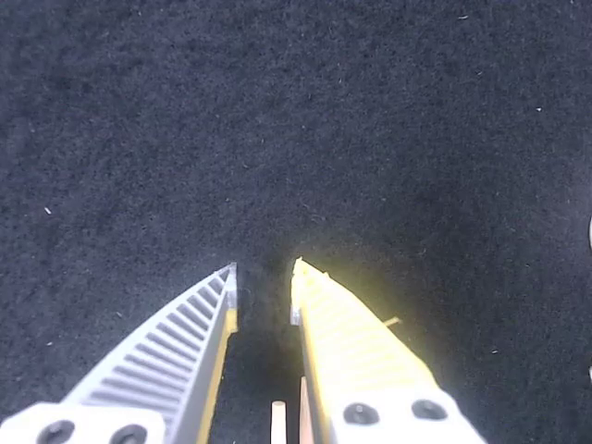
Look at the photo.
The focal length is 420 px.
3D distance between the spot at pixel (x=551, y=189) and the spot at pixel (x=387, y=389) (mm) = 130
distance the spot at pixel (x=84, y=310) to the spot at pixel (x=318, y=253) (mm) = 79
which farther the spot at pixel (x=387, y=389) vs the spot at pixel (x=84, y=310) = spot at pixel (x=84, y=310)
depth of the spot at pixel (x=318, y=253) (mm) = 149
